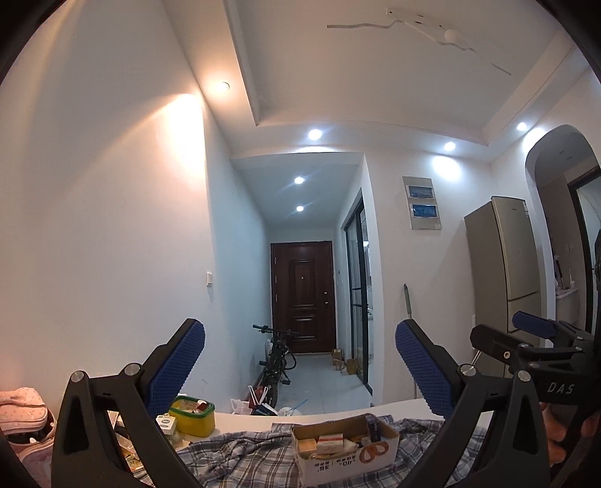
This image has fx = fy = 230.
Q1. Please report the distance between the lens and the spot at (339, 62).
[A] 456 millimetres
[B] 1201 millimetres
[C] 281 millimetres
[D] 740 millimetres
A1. [B] 1201 millimetres

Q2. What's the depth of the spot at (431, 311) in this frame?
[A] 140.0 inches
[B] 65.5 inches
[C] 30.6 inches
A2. [B] 65.5 inches

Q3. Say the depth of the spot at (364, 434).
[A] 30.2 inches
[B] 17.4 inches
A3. [B] 17.4 inches

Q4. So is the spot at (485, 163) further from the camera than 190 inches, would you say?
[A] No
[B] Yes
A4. [A] No

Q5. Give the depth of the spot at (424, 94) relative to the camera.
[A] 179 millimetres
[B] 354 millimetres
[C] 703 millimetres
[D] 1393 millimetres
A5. [D] 1393 millimetres

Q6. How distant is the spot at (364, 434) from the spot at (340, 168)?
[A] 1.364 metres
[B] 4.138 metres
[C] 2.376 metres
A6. [C] 2.376 metres

